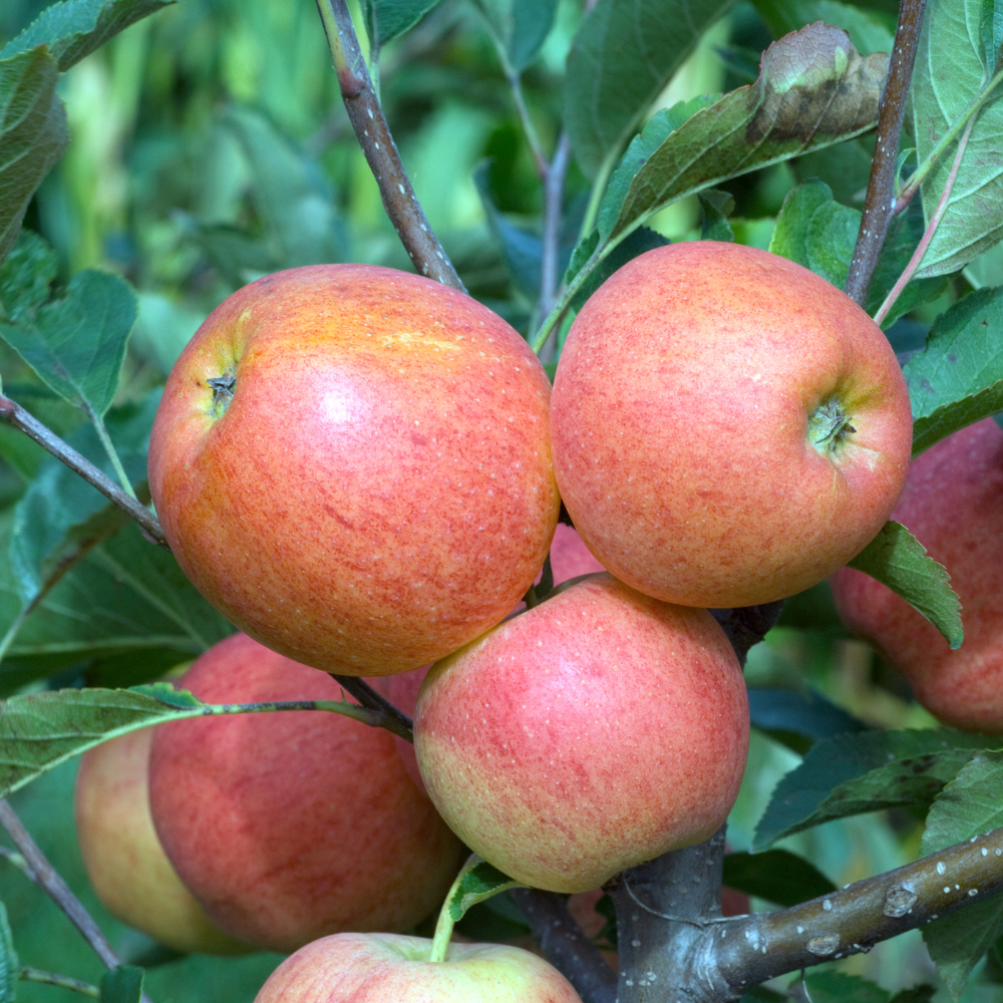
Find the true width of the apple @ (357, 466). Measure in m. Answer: 0.076 meters.
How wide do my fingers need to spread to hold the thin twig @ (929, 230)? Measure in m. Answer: 0.002 meters.
